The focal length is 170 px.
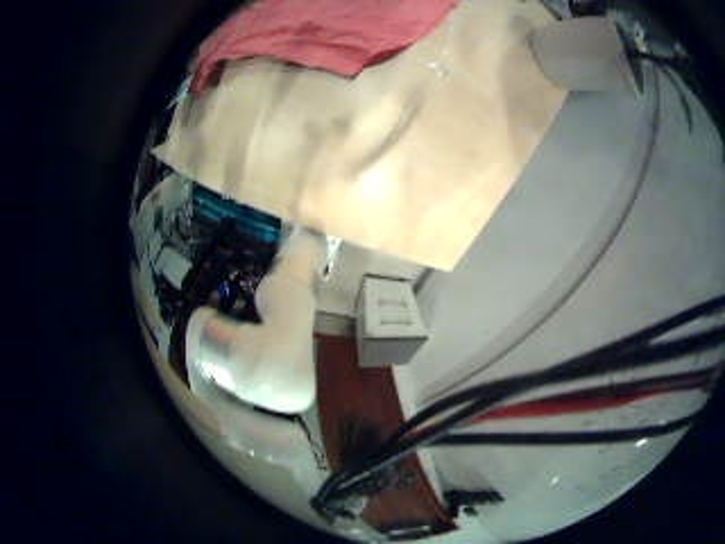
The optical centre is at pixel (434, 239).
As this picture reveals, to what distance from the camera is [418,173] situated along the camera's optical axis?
290 millimetres

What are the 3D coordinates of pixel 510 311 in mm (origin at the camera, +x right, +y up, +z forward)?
(355, -338, 718)

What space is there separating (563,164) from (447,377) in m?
1.36

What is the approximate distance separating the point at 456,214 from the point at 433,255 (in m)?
0.11

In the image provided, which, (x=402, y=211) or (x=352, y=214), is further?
(x=402, y=211)

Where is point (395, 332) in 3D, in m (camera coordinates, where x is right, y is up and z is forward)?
(-0.242, -0.565, 0.945)

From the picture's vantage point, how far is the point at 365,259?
1163 millimetres

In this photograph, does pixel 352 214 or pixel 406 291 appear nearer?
pixel 352 214

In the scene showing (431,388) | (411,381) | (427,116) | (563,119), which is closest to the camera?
(427,116)

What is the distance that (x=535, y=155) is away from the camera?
0.78 m

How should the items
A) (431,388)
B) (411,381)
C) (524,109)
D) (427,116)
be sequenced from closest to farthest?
(427,116) < (524,109) < (431,388) < (411,381)

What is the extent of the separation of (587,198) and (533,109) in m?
0.51

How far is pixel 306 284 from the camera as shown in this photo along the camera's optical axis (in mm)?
201

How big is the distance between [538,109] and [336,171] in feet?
1.41

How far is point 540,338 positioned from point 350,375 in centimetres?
133.3

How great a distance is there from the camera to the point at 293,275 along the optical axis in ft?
0.62

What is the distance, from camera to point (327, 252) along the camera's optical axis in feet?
1.02

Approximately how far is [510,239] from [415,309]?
0.79 meters

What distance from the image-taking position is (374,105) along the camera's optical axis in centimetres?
20.8

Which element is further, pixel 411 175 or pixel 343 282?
pixel 343 282

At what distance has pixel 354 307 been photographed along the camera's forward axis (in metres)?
1.39

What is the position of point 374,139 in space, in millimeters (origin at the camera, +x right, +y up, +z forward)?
(-95, 159, 237)

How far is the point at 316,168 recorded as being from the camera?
0.749ft
